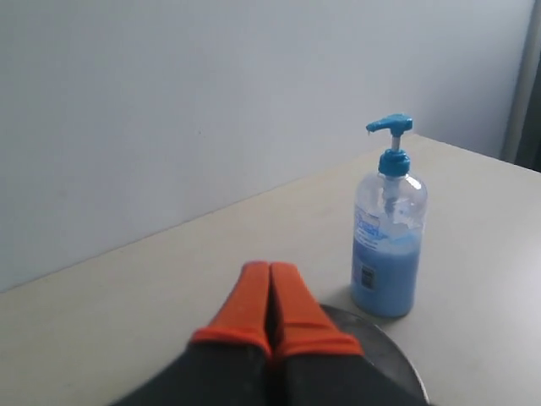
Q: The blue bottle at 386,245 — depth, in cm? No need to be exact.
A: It's 50 centimetres away.
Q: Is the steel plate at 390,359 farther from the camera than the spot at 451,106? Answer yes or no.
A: no
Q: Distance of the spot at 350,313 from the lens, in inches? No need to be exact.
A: I'd say 21 inches.
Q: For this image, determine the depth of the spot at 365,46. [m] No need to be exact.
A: Somewhere near 0.87 metres.
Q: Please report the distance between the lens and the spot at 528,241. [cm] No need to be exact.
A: I'd say 68 centimetres.
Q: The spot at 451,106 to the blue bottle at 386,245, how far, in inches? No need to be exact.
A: ~32 inches
